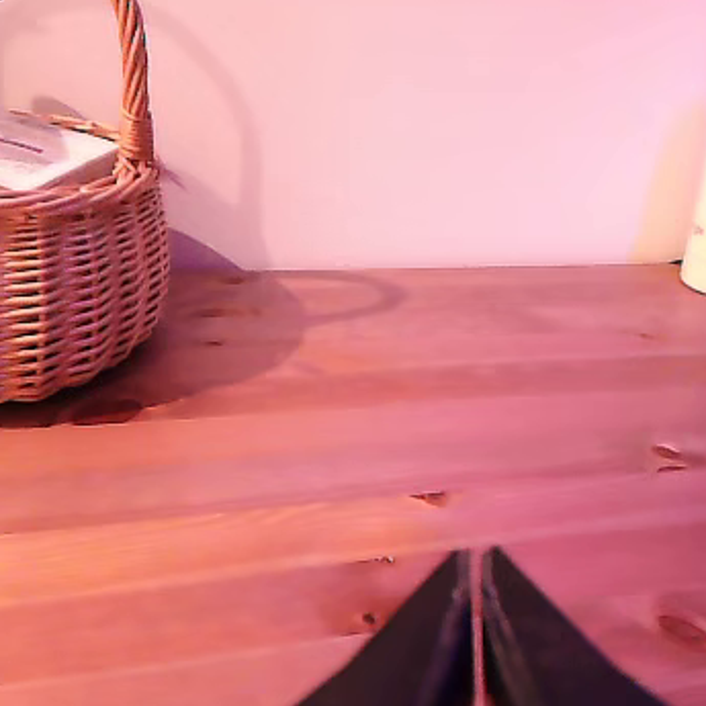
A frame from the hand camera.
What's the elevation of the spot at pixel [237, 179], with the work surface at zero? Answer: approx. 7.2 centimetres
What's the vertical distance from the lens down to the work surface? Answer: approx. 26.4 centimetres
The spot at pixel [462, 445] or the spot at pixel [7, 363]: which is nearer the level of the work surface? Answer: the spot at pixel [462, 445]
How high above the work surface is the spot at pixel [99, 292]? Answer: approx. 6.3 centimetres
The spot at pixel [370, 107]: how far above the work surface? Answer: approx. 12.7 centimetres
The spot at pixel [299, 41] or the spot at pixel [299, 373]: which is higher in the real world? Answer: the spot at pixel [299, 41]
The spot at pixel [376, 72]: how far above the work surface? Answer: approx. 15.2 centimetres
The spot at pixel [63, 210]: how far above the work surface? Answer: approx. 11.2 centimetres
